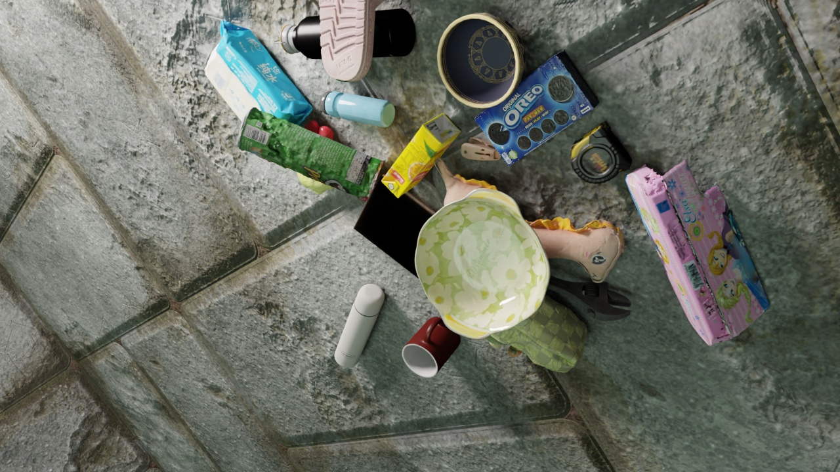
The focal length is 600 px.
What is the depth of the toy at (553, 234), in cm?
84.4
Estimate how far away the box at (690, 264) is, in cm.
72.9
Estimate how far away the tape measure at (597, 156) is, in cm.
75.5
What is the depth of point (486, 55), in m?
0.724
